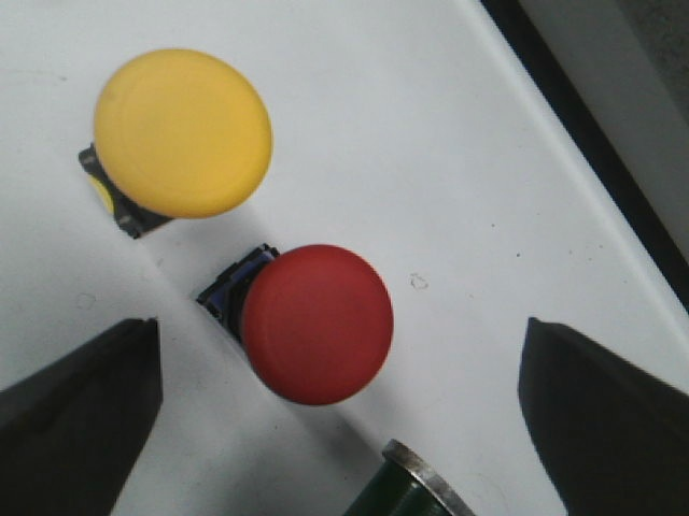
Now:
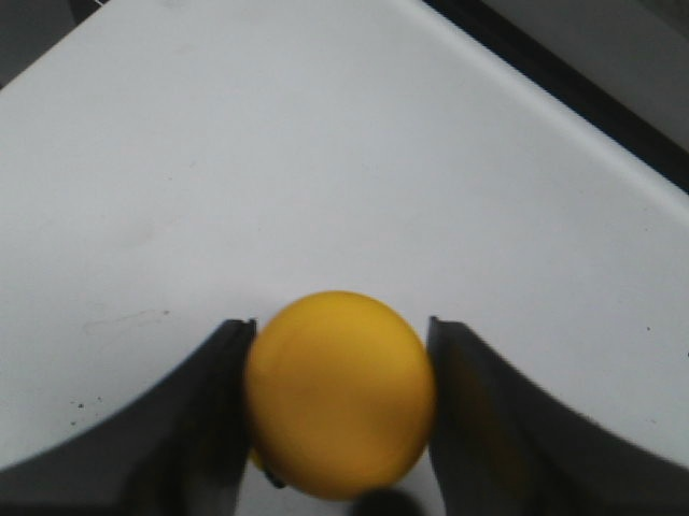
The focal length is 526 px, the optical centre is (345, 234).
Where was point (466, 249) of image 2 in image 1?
[358, 110]
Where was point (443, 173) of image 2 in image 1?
[357, 34]
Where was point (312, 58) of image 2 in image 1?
out of view
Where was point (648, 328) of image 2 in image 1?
[490, 222]
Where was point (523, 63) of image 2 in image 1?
out of view
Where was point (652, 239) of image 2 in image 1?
[520, 152]
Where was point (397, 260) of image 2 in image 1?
[292, 99]
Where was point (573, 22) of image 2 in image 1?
out of view
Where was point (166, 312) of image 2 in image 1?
[52, 72]
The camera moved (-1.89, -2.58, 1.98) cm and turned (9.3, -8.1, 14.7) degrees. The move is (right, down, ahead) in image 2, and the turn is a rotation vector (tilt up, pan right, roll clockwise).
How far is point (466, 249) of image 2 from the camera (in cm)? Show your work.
Match in image 1: (358, 110)
Lens distortion: small
Without the rotation = (358, 110) rotated by (-9.3, 8.1, -14.7) degrees = (410, 187)
Parallax in y = 187 - 249 = -62 px
Pixels from centre = 187 - 234 = -47 px
Depth = (focal length * move down - pixels from centre * move ahead) / parallax = (526 * (-2.58) - (-47) * 1.98) / (-62) = (-1357.08 - (-93.06)) / (-62) = -1264.02 / (-62) = 20.4 cm
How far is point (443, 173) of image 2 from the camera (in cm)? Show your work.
Match in image 1: (357, 34)
Lens distortion: small
Without the rotation = (357, 34) rotated by (-9.3, 8.1, -14.7) degrees = (390, 119)
Parallax in y = 119 - 173 = -54 px
Pixels from centre = 119 - 234 = -115 px
Depth = (focal length * move down - pixels from centre * move ahead) / parallax = (526 * (-2.58) - (-115) * 1.98) / (-54) = (-1357.08 - (-227.7)) / (-54) = -1129.38 / (-54) = 20.9 cm
